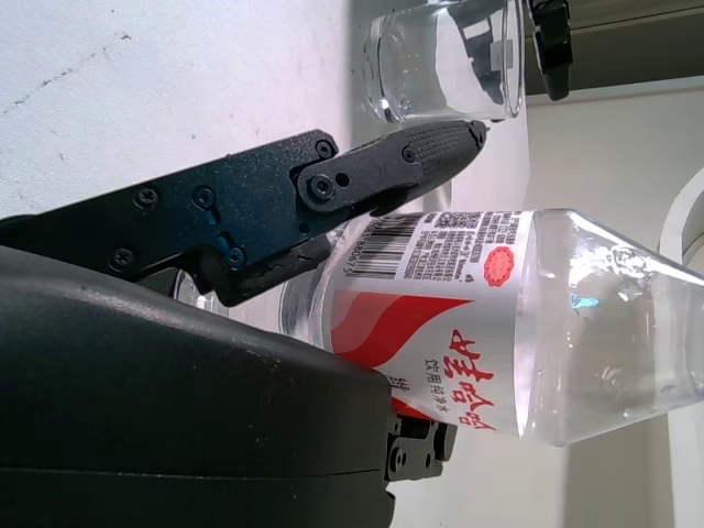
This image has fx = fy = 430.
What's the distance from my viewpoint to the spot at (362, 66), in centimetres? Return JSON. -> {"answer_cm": 25.4}
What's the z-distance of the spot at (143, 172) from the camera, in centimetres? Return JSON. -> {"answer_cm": 13.9}
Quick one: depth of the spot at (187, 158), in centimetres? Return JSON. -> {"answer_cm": 15.3}
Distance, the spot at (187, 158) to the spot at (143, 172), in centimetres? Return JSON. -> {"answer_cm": 1.8}
